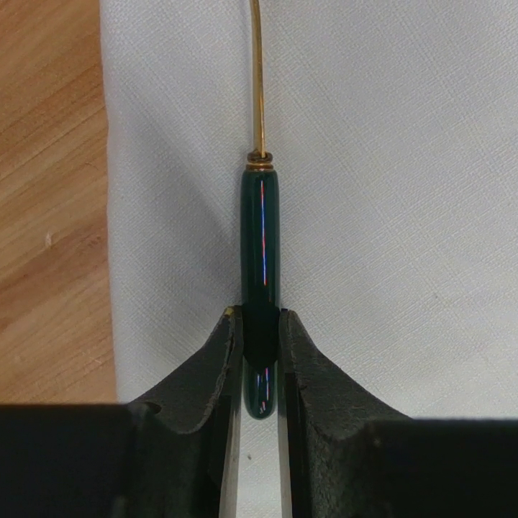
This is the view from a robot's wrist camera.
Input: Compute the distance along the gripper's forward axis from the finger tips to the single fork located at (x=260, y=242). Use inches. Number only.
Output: 0.5
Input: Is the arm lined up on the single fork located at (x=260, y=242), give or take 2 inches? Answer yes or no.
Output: Yes.
